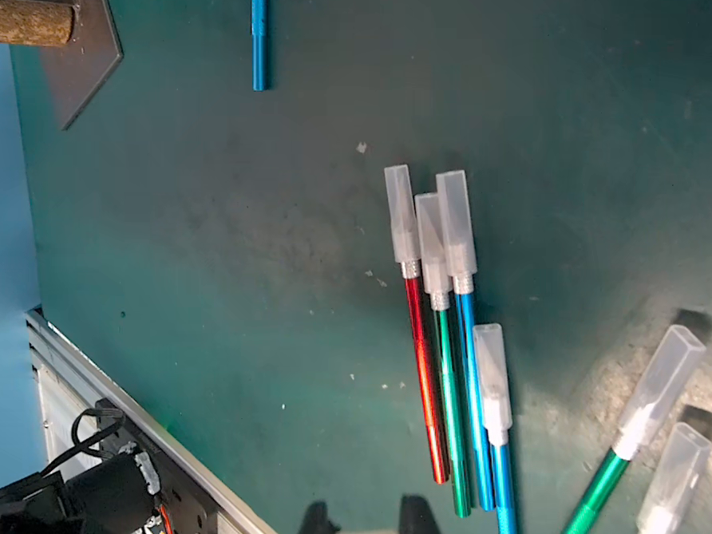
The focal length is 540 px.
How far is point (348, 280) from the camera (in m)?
0.276
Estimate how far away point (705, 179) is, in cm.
16.6
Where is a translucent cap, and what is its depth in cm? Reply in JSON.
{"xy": [682, 350], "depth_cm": 17.1}
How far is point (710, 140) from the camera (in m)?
0.164
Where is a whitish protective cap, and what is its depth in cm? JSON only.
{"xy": [682, 467], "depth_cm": 17.8}
